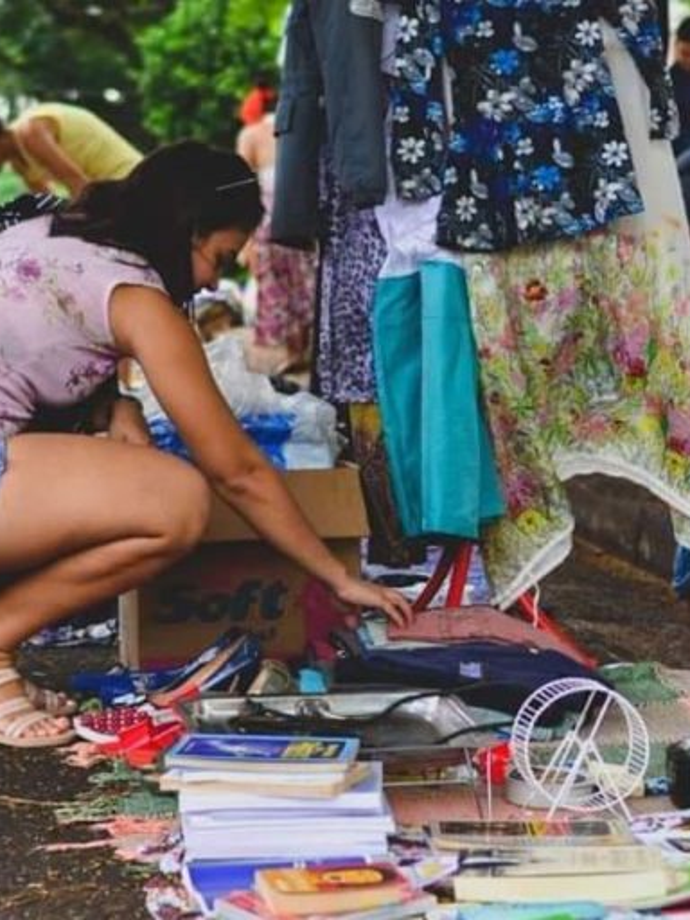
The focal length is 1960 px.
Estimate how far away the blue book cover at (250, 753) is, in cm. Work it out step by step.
Endpoints: (167, 751), (357, 754)
Physical size ≈ 30.2 cm
Size in pixels = √((357 − 167)² + (754 − 751)²) = 190 px
Distance from the camera = focal length × physical size ÷ size in pixels = 1960 × 30.2 ÷ 190 = 311.5 cm
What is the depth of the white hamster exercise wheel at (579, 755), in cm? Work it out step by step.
Endpoints: (508, 746), (652, 746)
Physical size ≈ 24.9 cm
Size in pixels = 652 − 508 = 144 px
Distance from the camera = focal length × physical size ÷ size in pixels = 1960 × 24.9 ÷ 144 = 338.9 cm
